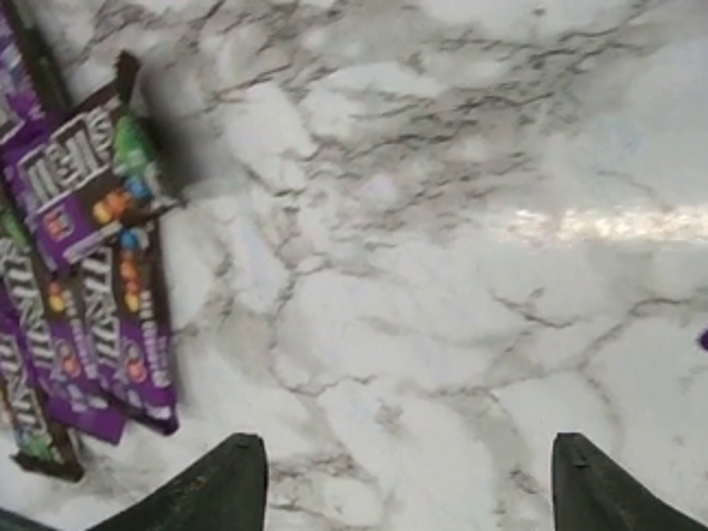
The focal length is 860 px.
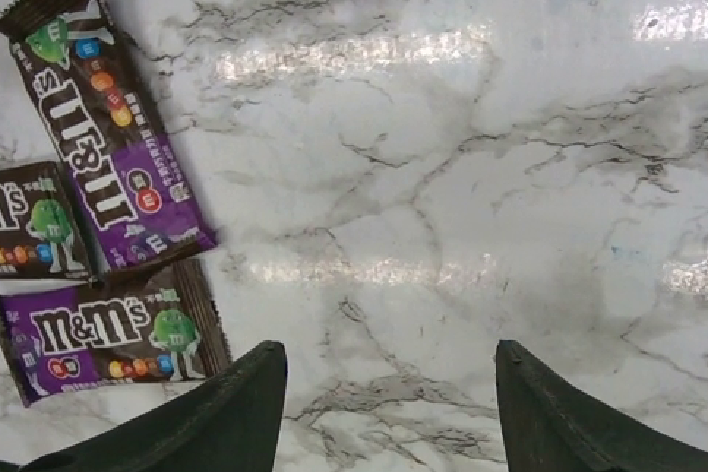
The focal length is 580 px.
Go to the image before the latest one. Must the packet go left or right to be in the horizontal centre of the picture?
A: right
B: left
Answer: A: right
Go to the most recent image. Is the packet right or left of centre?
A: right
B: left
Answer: B: left
